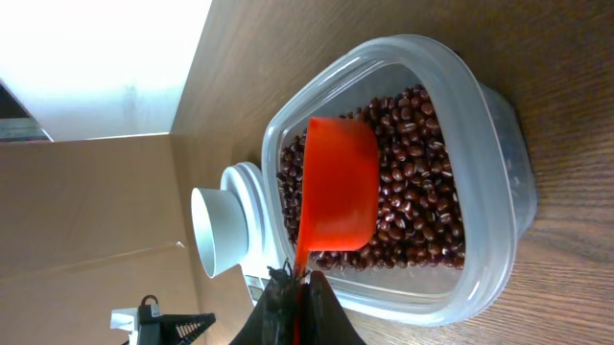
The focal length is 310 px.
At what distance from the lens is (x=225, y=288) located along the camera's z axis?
717 millimetres

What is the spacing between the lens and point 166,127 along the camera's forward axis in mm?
1138

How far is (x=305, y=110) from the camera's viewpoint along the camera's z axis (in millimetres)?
186

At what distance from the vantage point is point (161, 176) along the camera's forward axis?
1.18 metres

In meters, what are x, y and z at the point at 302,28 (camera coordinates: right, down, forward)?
(-0.001, -0.139, 0.300)

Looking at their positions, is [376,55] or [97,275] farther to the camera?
[97,275]

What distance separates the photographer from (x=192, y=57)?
71.9 centimetres

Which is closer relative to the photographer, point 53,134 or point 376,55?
point 376,55

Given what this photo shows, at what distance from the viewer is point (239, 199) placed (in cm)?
40.9

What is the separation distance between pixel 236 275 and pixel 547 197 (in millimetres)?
572

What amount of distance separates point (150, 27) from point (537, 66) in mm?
645

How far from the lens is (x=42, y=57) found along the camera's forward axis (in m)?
0.62

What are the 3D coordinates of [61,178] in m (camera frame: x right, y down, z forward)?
(-0.808, 0.023, 1.027)

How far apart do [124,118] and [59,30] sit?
45.3 centimetres

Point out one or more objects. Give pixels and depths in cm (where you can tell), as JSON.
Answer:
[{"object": "red scoop", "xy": [338, 182]}, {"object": "bowl", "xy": [219, 230], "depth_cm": 36.6}, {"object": "cardboard panel", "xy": [97, 220], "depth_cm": 104.9}]

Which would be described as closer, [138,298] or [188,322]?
[188,322]

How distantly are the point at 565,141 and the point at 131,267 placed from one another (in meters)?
1.22

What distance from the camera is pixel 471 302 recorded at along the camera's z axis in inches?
3.94
